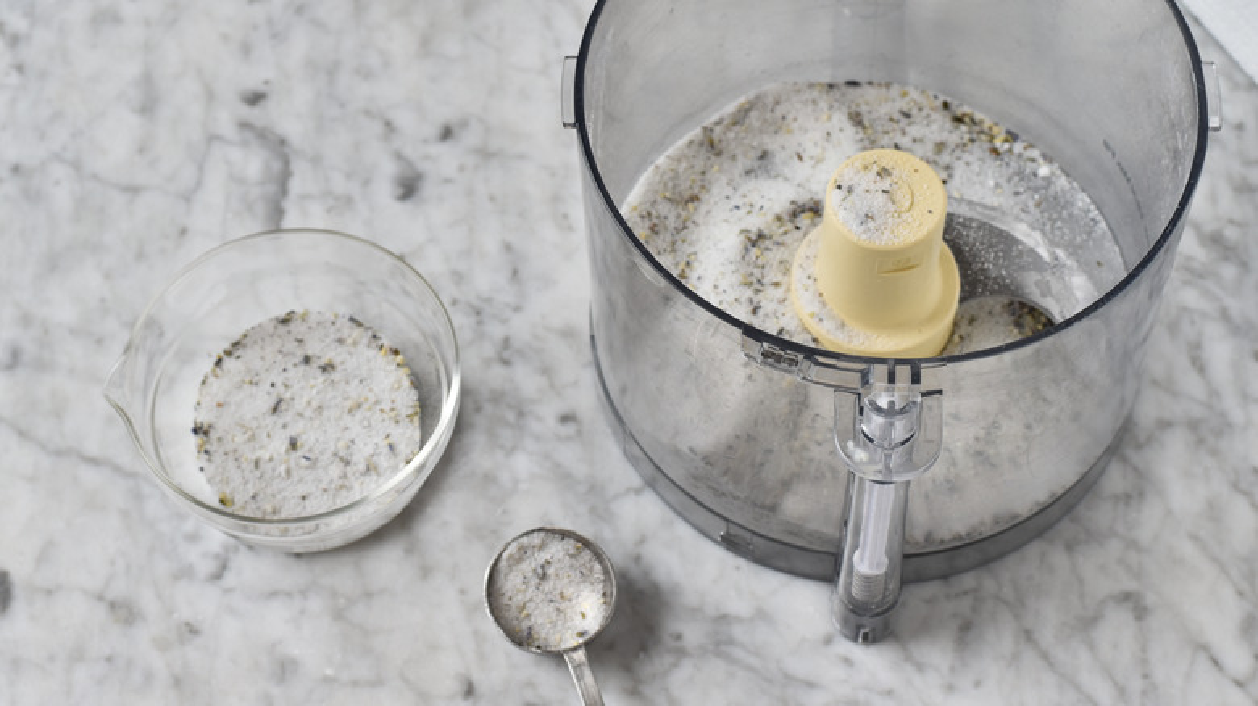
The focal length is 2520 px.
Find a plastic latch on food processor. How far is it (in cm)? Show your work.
Location: (879, 490)
Endpoints: (860, 642), (895, 365)
Size in the image = √((895 - 860)² + (642 - 365)²) = 279 px
Real size ≈ 8.2 cm
Distance from the camera = focal length · real size / size in the image = 2520 · 8.2 / 279 = 74.1 cm
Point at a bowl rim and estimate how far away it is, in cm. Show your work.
Location: (324, 514)
Endpoints: (105, 395), (460, 386)
Size in the image = √((460 - 105)² + (395 - 386)²) = 355 px
Real size ≈ 12.0 cm
Distance from the camera = focal length · real size / size in the image = 2520 · 12.0 / 355 = 85.2 cm
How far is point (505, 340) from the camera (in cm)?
90.0
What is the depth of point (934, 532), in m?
0.830
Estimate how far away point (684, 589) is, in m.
0.855
